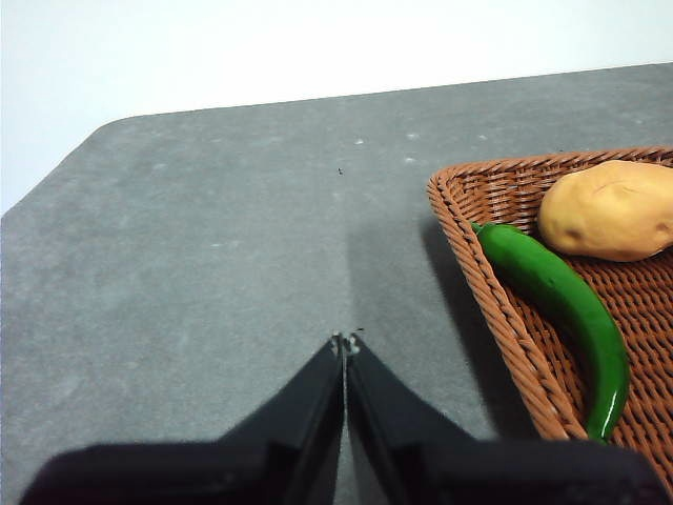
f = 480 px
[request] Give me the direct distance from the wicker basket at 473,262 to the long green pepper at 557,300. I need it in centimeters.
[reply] They're about 5.3 cm apart.
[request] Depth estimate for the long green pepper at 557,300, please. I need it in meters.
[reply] It's 0.261 m away.
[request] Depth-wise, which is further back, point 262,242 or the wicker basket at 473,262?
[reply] Point 262,242, by depth.
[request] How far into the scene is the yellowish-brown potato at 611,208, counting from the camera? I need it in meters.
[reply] Somewhere near 0.288 m.
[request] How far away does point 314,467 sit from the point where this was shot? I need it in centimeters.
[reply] 8.5 cm.
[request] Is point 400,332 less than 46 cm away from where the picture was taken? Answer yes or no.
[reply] Yes
